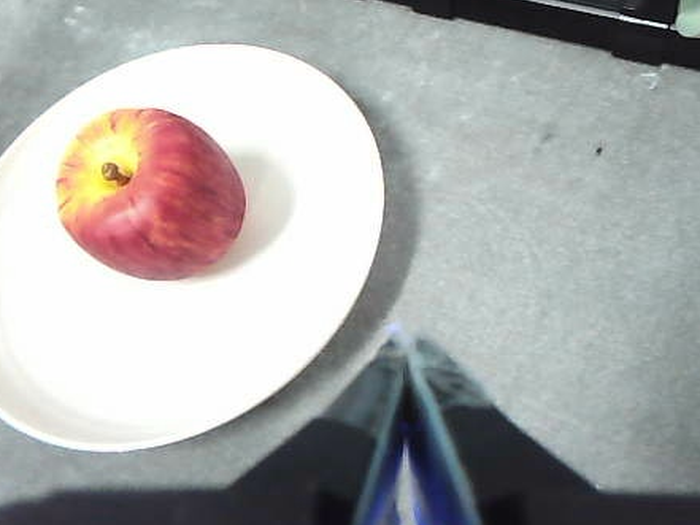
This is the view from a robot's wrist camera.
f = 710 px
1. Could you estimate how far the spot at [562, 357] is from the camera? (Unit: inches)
11.1 inches.
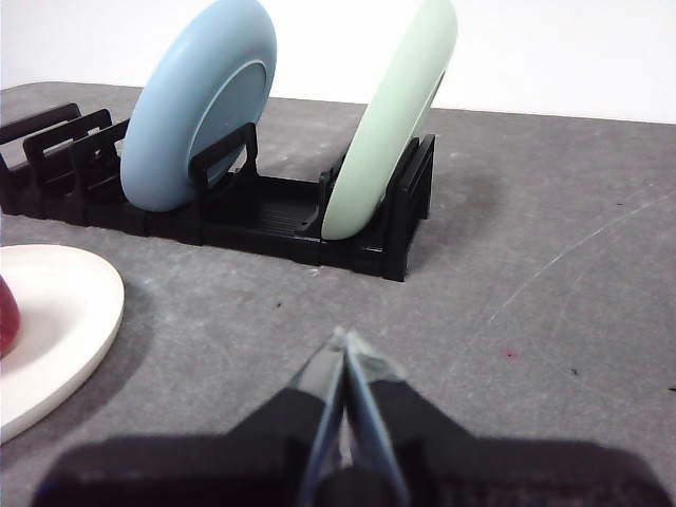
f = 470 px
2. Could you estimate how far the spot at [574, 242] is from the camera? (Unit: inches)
16.1 inches.
